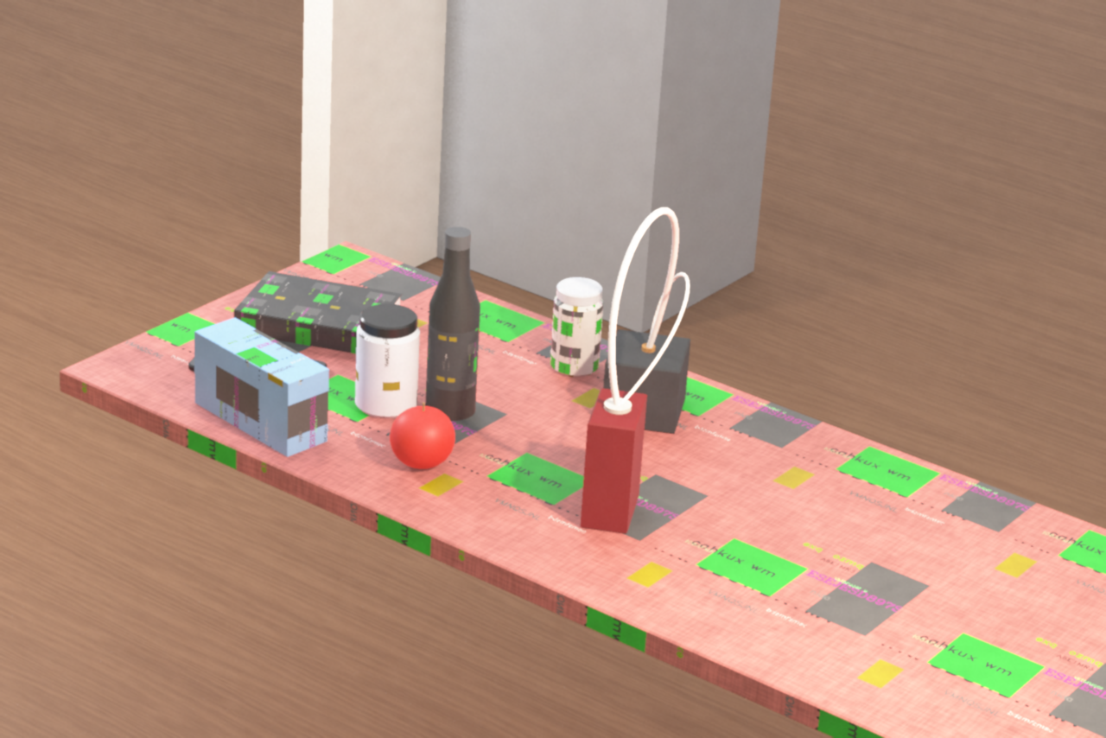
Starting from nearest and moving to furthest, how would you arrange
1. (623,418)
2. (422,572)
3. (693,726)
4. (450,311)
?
(623,418), (450,311), (693,726), (422,572)

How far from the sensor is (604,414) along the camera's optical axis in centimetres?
299.3

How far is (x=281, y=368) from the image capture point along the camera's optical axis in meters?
3.13

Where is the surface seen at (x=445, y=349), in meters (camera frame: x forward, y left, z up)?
(3.199, 0.125, 0.023)

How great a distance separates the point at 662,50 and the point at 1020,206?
116.3 cm

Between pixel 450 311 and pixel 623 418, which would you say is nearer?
pixel 623 418

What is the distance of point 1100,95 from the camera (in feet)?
19.99

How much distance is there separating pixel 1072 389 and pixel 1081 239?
2.179ft

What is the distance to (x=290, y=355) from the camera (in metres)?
3.16

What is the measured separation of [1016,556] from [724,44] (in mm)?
1939

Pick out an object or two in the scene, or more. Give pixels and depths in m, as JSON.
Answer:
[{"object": "bottle", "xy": [454, 333], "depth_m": 3.188}, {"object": "jar", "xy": [576, 327], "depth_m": 3.322}]

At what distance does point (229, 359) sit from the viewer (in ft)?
10.39

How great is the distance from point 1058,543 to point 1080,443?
1.58m

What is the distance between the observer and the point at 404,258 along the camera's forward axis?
5.04m

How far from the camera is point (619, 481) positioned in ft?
9.84

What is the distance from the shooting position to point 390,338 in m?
3.19

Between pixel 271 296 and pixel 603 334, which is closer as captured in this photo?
pixel 271 296

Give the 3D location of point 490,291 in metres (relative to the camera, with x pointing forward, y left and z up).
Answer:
(5.010, 0.114, 0.141)
